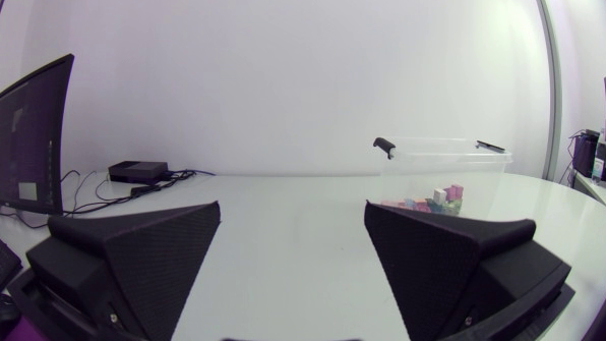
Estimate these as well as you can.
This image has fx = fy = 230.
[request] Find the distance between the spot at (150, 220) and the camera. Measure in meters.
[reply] 0.058
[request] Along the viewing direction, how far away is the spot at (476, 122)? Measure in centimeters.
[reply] 76.4
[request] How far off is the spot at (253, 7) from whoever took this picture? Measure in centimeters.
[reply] 64.6
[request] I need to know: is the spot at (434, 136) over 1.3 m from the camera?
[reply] No.
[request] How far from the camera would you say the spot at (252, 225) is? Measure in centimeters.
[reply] 48.1
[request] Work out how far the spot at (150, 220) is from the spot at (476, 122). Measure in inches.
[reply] 42.4
